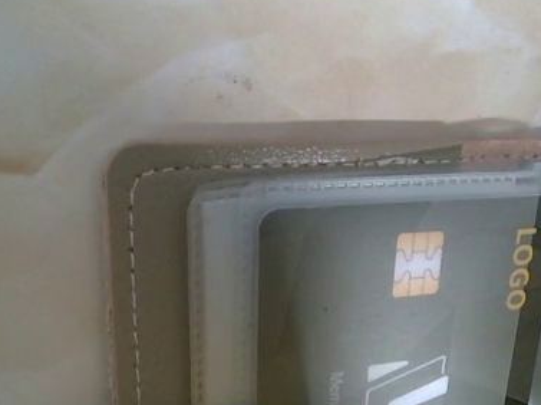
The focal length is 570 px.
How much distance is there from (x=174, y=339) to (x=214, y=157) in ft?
0.092

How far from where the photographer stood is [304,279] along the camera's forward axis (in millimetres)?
87

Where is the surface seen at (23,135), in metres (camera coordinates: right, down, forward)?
(-0.031, -0.008, 0.073)

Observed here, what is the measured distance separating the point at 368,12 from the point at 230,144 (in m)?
0.030

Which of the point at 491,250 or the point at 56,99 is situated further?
the point at 491,250

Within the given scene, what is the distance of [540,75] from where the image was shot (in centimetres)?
10.4

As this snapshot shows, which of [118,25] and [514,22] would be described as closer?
[118,25]

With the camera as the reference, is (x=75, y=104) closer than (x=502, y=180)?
Yes

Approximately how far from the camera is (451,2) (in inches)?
3.67

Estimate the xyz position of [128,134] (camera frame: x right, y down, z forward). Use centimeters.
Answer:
(-1.9, -0.9, 7.8)

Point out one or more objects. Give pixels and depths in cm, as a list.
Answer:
- gold chip (418, 264): 9.4 cm

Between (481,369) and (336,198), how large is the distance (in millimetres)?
46

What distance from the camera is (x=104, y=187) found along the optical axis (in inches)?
3.08

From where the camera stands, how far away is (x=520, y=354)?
10.6 cm

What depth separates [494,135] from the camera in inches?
4.07

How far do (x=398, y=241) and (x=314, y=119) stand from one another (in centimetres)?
2.4

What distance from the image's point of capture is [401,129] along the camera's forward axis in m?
0.095

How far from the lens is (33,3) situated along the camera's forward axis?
7.0 cm
